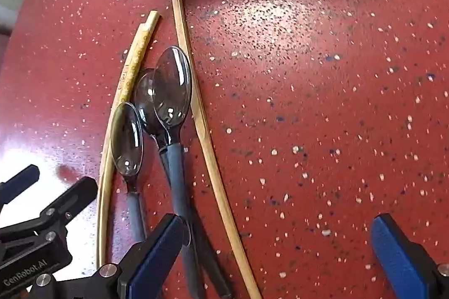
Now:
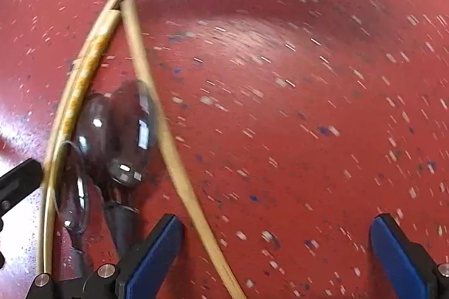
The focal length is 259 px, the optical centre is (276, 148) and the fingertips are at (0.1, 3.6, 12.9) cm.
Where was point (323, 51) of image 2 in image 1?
[318, 3]
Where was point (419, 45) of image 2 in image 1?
out of view
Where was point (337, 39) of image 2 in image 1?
out of view
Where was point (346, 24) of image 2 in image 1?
out of view
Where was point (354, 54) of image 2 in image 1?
out of view
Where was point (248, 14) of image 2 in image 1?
out of view
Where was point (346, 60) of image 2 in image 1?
[337, 4]
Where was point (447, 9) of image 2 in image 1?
out of view
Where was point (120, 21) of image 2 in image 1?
[161, 15]
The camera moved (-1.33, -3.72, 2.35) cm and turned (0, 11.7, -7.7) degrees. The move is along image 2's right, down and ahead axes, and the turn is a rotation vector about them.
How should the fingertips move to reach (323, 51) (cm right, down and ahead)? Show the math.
Same point in image 1: (318, 3)
Lens distortion: too large to triangulate
Estimated depth ≈ 10.9 cm
Right of the camera ≈ 2.1 cm
Down from the camera ≈ -4.4 cm
From the fingertips = (right, down, depth) − fingertips = (2.1, -4.4, 10.9) − (0.1, 3.6, 12.9) = (2.0, -8.0, -2.0) cm
Between the fingers? no
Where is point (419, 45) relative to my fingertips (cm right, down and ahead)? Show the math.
Same point in image 1: out of view, so can't triangulate
Estimated depth ≈ 11.1 cm
Right of the camera ≈ 7.4 cm
Down from the camera ≈ -5.3 cm
From the fingertips = (right, down, depth) − fingertips = (7.4, -5.3, 11.1) − (0.1, 3.6, 12.9) = (7.3, -8.9, -1.8) cm
Between the fingers? no
